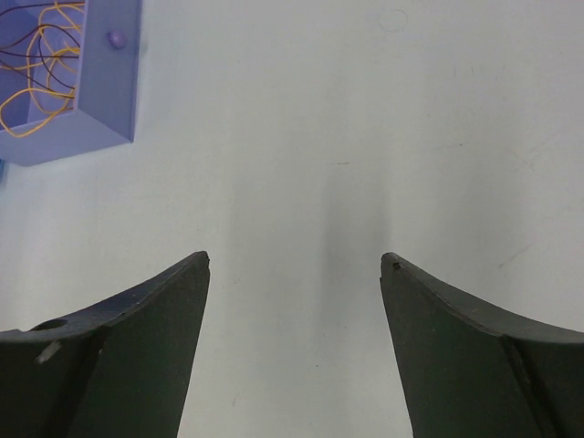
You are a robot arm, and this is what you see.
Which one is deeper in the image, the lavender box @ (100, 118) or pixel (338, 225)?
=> the lavender box @ (100, 118)
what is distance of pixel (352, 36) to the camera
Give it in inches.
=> about 13.7 in
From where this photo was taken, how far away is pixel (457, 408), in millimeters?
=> about 80 mm
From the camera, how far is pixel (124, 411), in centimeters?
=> about 7.9 cm
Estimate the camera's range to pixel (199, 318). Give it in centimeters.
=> about 13.8 cm
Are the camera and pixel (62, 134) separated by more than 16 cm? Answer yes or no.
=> yes
